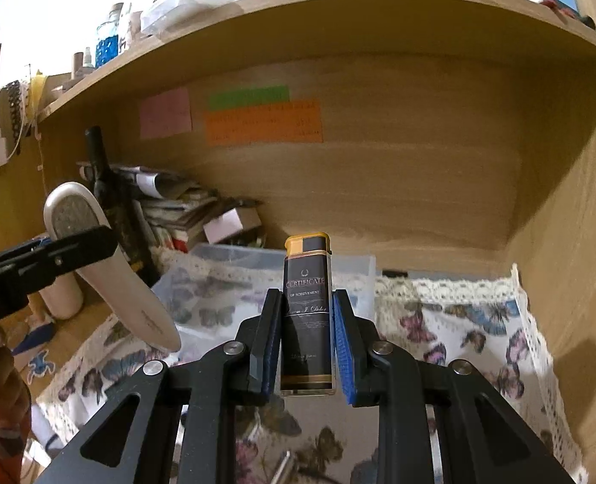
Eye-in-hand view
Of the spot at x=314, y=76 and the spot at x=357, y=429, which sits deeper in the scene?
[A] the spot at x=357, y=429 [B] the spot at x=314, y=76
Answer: [B] the spot at x=314, y=76
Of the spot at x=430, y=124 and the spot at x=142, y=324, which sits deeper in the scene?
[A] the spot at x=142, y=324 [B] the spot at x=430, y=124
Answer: [B] the spot at x=430, y=124
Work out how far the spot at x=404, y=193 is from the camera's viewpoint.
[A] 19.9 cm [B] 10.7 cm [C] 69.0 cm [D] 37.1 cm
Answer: [D] 37.1 cm
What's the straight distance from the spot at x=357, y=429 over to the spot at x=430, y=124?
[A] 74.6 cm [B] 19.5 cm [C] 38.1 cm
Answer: [C] 38.1 cm
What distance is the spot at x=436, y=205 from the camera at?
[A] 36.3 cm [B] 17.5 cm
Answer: [A] 36.3 cm
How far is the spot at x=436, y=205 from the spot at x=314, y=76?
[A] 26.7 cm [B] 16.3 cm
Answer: [A] 26.7 cm
